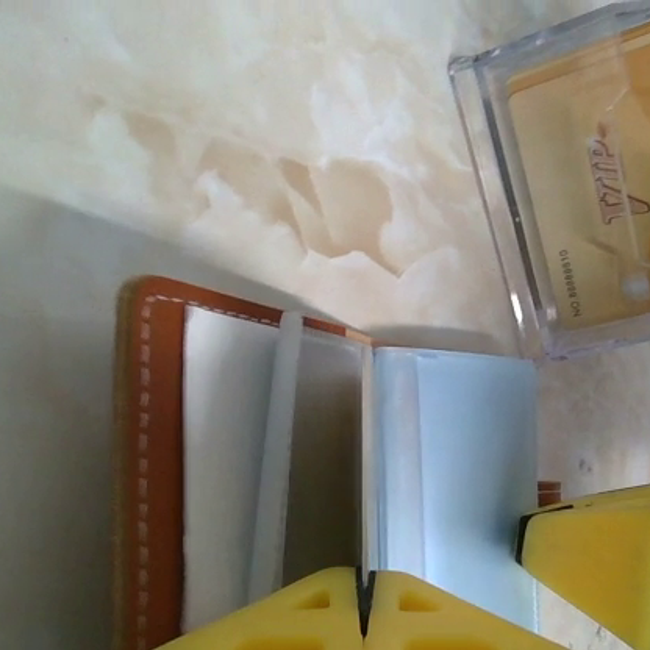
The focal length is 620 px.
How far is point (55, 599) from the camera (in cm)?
9.4
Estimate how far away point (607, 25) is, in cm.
19.2
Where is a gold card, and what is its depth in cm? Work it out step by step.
Position in the image: (608, 124)
Opposite edges: (597, 45), (638, 312)
Apparent size = sqrt((638 - 597)**2 + (312 - 45)**2) = 270 px
True size ~ 8.9 cm
Depth = focal length * true size / apparent size = 620 * 8.9 / 270 = 20.4 cm
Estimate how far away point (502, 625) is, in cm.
7.3
